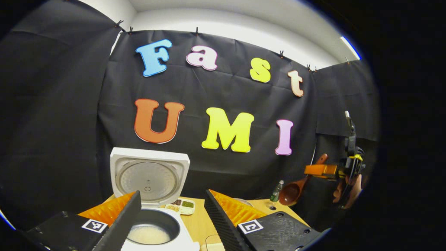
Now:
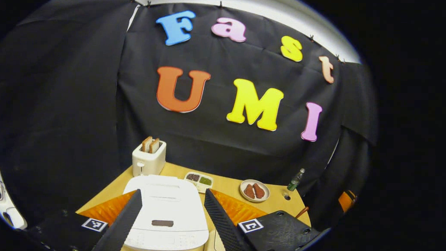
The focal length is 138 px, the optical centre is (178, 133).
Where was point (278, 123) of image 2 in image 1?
[251, 144]
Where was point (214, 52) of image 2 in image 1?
[188, 83]
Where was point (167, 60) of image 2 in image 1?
[144, 92]
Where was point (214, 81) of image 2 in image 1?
[188, 111]
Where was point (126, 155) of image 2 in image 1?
[106, 185]
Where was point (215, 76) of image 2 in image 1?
[189, 107]
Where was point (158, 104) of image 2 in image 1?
[136, 136]
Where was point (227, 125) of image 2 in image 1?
[203, 152]
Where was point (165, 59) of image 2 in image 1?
[143, 91]
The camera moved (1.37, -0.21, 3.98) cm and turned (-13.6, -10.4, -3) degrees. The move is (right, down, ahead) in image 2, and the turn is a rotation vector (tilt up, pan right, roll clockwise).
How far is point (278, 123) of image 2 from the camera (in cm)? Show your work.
In image 1: (251, 144)
Lens distortion: too large to triangulate
Depth by eye ≈ 67.1 cm
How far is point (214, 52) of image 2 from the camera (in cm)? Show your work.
In image 1: (188, 83)
Lens distortion: too large to triangulate
Depth by eye ≈ 63.7 cm
